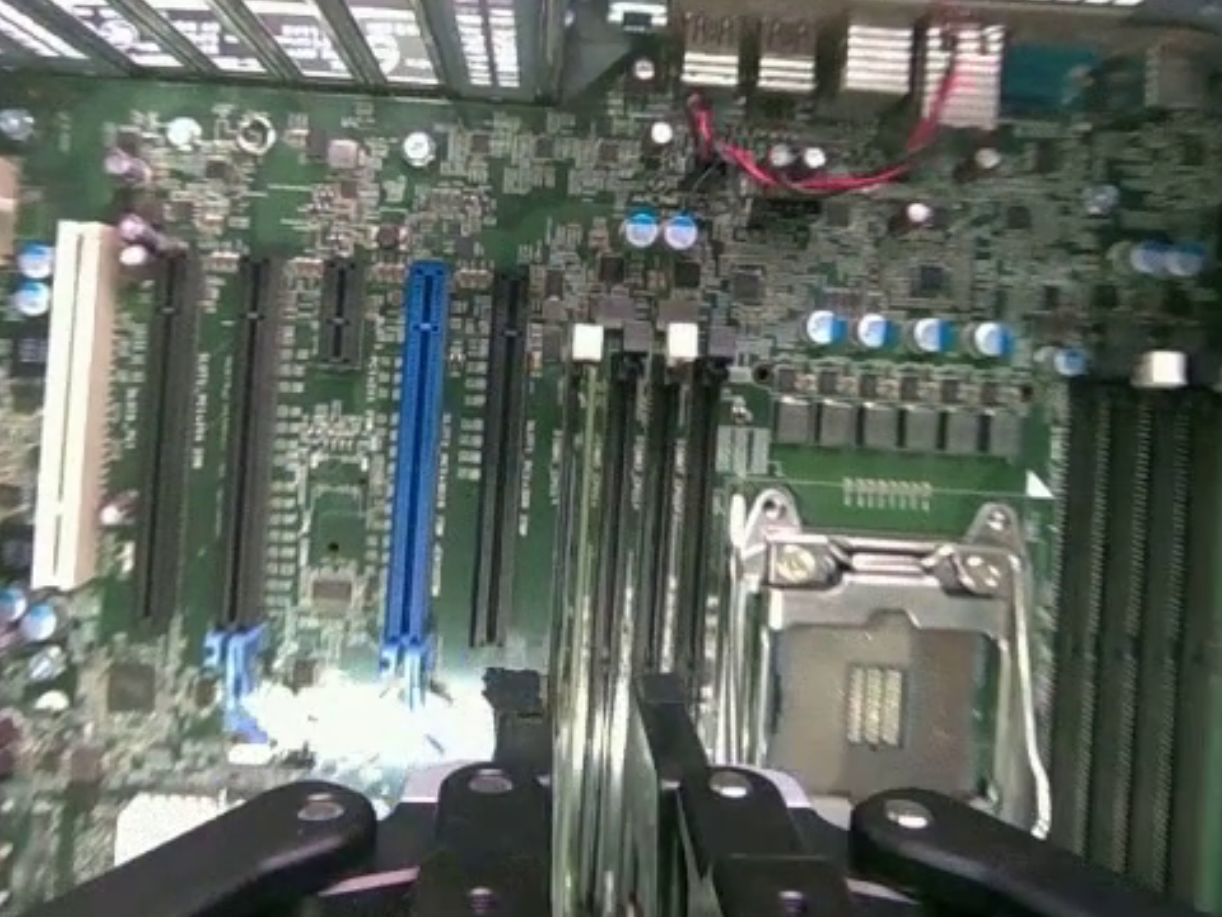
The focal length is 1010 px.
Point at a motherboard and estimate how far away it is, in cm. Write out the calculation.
Pixel: (370, 408)
Edge pixels: (592, 94), (614, 832)
Apparent size = sqrt((614 - 592)^2 + (832 - 94)^2) = 738 px
Real size ≈ 18.0 cm
Distance = focal length * real size / apparent size = 1010 * 18.0 / 738 = 24.6 cm
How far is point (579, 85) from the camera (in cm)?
24.8
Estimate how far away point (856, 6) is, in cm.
21.8
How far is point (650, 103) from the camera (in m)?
0.248
